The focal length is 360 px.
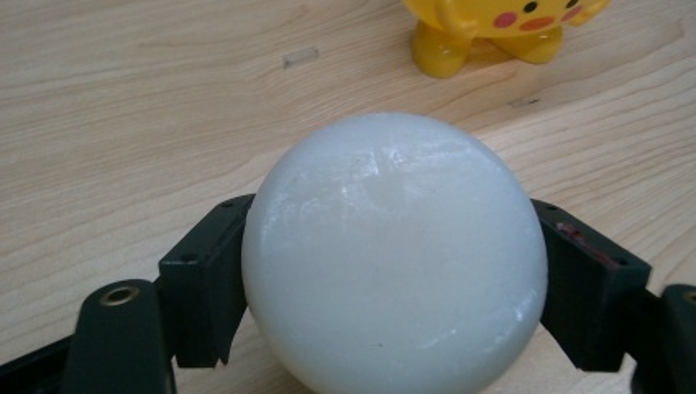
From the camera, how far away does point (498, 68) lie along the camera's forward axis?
0.20m

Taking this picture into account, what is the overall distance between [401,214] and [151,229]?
0.12 meters

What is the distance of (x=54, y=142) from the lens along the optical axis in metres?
0.17

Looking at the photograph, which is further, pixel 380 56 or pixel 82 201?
pixel 380 56

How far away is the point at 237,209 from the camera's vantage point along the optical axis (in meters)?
0.09

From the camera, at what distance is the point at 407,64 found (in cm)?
20.2

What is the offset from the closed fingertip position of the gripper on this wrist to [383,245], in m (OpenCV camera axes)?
(-0.003, 0.002, -0.047)

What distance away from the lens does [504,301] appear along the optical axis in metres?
0.07

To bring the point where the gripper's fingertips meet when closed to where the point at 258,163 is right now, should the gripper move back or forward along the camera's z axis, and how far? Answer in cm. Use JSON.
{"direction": "forward", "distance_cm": 5.4}

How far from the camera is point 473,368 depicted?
0.06 m

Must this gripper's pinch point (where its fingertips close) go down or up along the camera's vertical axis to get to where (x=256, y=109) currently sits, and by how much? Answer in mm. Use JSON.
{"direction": "up", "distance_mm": 52}

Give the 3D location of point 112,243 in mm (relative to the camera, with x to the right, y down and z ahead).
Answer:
(-97, 19, 146)

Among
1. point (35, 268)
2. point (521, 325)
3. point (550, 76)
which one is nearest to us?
point (521, 325)

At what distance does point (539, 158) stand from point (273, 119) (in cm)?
13.5

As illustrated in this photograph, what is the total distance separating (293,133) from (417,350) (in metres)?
0.13

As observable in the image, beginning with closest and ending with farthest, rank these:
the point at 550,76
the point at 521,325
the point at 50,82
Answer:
the point at 521,325
the point at 50,82
the point at 550,76

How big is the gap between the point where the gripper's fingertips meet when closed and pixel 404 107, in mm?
94

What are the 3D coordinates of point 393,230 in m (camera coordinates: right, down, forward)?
(0.008, 0.006, 0.067)

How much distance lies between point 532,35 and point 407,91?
0.252 feet

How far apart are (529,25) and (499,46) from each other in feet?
0.15

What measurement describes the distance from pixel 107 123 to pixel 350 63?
12.8 cm

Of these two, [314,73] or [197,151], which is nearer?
[197,151]

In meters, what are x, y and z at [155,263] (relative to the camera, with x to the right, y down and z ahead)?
(-0.078, 0.027, 0.143)

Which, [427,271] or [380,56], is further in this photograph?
[380,56]

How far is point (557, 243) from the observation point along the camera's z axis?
0.08 meters

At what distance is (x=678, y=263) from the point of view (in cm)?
15.7

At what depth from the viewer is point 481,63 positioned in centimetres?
20.6
